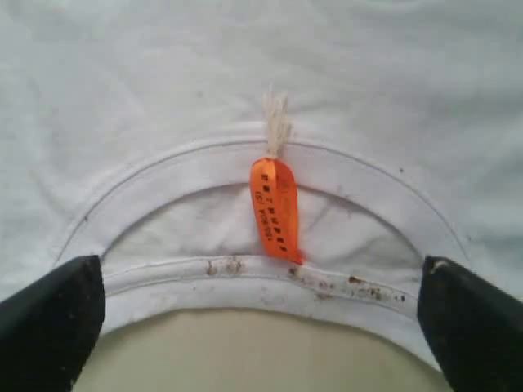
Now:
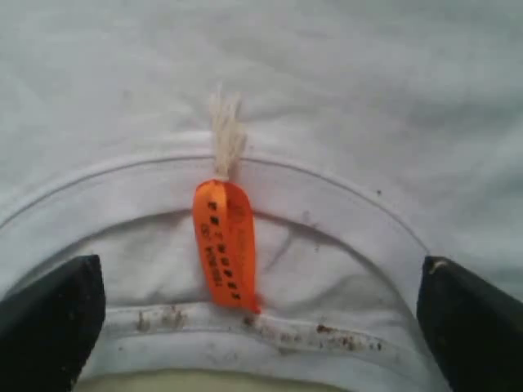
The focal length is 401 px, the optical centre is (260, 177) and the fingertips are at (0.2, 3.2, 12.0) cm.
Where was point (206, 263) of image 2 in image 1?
[260, 221]
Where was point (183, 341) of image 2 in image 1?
[242, 285]
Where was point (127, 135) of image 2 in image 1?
[199, 124]
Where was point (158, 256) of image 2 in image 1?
[223, 217]
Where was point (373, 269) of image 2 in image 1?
[396, 234]
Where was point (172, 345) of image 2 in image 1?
[233, 287]
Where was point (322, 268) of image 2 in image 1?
[353, 230]
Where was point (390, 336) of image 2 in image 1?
[412, 290]
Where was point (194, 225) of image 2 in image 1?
[251, 193]
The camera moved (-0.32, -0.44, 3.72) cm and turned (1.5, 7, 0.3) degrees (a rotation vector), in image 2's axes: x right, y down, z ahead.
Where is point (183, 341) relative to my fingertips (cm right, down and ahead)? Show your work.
Same point in image 1: (242, 285)
Lens distortion: small
Without the rotation = (242, 285) rotated by (-1.5, -7, -0.3) degrees = (193, 298)
Shift in y = 298 − 341 = -43 px
Pixels from centre = 298 − 177 = 121 px
Depth = (focal length × move down − pixels from centre × move ahead) / shift = (401 × (-0.44) − 121 × 3.72) / (-43) = (-176.44 − 450.12) / (-43) = -626.56 / (-43) = 14.6 cm
Right of the camera = (x − centre x) × depth / focal length = (183 − 260) × 14.6 / 401 = -2.8 cm
Down from the camera = (y − centre y) × depth / focal length = (341 − 177) × 14.6 / 401 = 6.0 cm
Offset = (right, down, depth) − fingertips = (-2.8, 6.0, 14.6) − (0.2, 3.2, 12.0) = (-3.0, 2.8, 2.6) cm
Would the fingertips close on that exact spot? no
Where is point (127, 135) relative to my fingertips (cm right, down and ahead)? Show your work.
Same point in image 1: (199, 124)
Lens distortion: small
Without the rotation = (199, 124) rotated by (-1.5, -7, -0.3) degrees = (148, 134)
Shift in x = 148 − 127 = 21 px
Pixels from centre = 148 − 260 = -112 px
Depth = (focal length × move right − pixels from centre × move ahead) / shift = (401 × (-0.32) − (-112) × 3.72) / 21 = (-128.32 − (-416.64)) / 21 = 288.32 / 21 = 13.7 cm
Right of the camera = (x − centre x) × depth / focal length = (127 − 260) × 13.7 / 401 = -4.5 cm
Down from the camera = (y − centre y) × depth / focal length = (135 − 177) × 13.7 / 401 = -1.4 cm
Offset = (right, down, depth) − fingertips = (-4.5, -1.4, 13.7) − (0.2, 3.2, 12.0) = (-4.7, -4.6, 1.7) cm
Would the fingertips close on that exact spot? no
